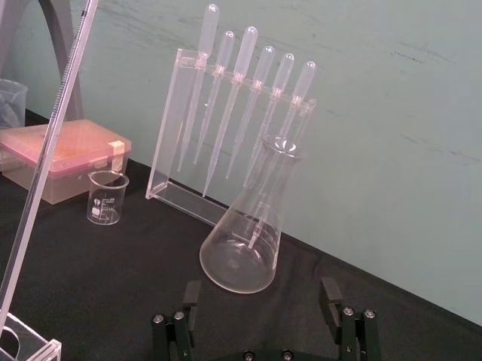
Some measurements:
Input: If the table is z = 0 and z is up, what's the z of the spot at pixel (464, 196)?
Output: Its height is 8.9 centimeters.
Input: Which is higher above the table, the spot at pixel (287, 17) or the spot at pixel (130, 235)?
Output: The spot at pixel (287, 17) is higher.
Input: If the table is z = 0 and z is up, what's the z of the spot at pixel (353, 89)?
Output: It's 19.7 centimeters up.
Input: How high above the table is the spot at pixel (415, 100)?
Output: Its height is 21.6 centimeters.
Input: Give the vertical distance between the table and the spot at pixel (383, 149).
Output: It's 11.4 centimeters up.
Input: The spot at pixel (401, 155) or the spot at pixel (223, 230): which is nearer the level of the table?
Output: The spot at pixel (223, 230) is lower.
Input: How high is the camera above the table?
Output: It's 22.3 centimeters up.
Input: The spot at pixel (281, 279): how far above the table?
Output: It's 0.0 centimeters up.
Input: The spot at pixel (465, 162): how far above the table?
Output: It's 14.7 centimeters up.
